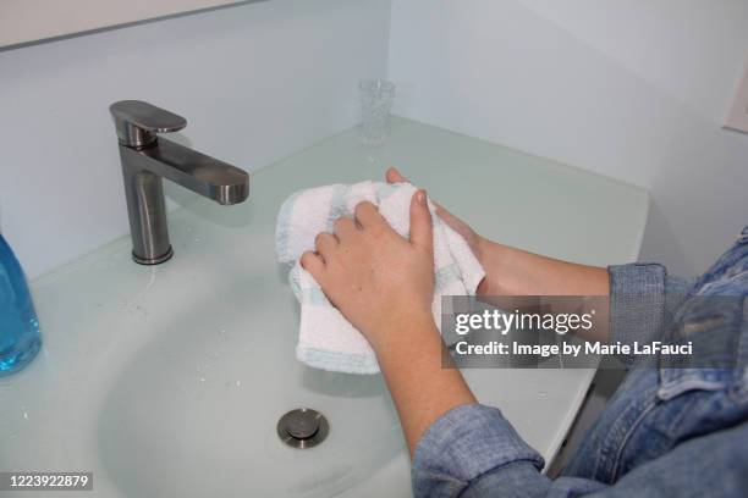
the clear drinking glass at (375, 110) span (centimeters): 10.8
range to the folded towel at (314, 304) (centimeters): 95.3
the clear drinking glass at (375, 110) breadth (centimeters): 4.7
depth at the chrome faucet at (168, 166) (centimeters): 100.8
